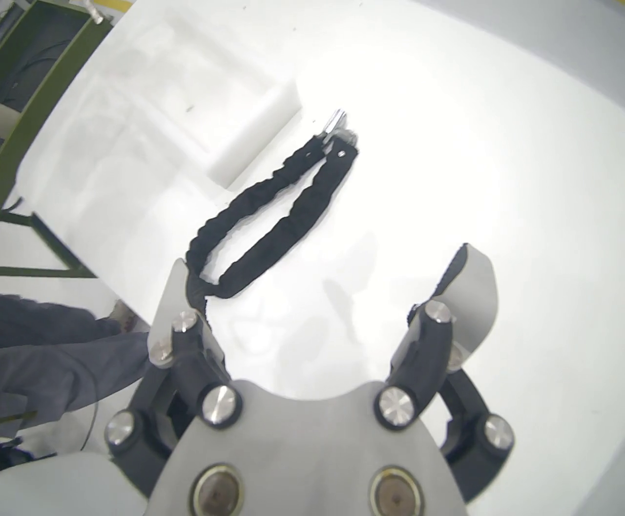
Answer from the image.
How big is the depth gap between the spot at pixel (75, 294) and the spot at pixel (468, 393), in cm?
about 121.1 cm

